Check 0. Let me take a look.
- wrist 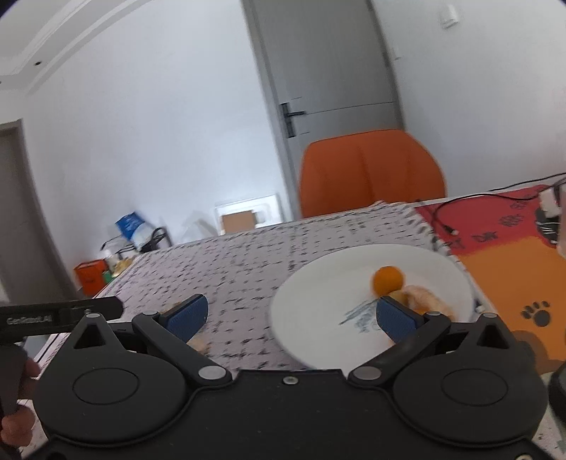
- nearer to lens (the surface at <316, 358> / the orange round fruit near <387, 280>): the surface at <316, 358>
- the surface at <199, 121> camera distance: 64 inches
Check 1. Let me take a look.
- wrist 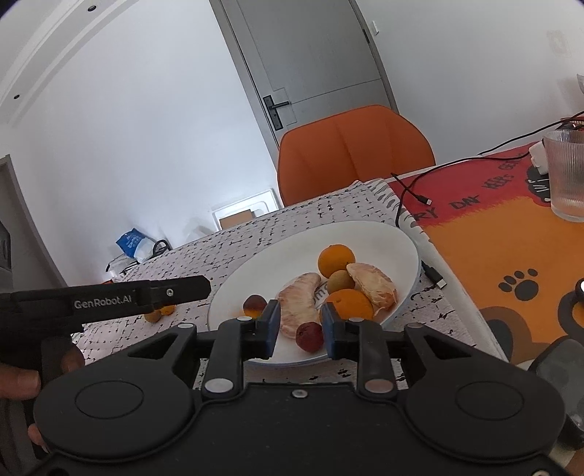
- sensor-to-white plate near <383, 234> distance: 11 inches
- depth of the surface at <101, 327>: 15 inches
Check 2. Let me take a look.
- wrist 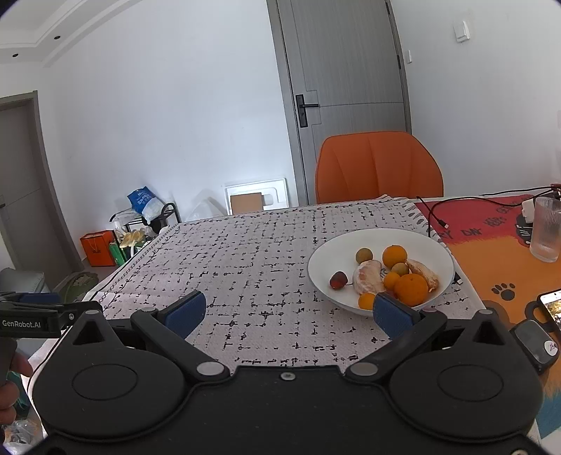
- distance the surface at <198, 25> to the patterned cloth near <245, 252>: 75 inches
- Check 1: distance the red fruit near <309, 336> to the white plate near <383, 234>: 5 inches
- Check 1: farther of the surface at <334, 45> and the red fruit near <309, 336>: the surface at <334, 45>
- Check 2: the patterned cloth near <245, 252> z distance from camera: 19 inches
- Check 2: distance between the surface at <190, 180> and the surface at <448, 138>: 71 inches
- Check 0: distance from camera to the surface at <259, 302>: 13 inches
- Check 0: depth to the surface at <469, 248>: 13 inches
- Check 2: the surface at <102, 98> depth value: 65 inches
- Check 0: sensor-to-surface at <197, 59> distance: 57 inches
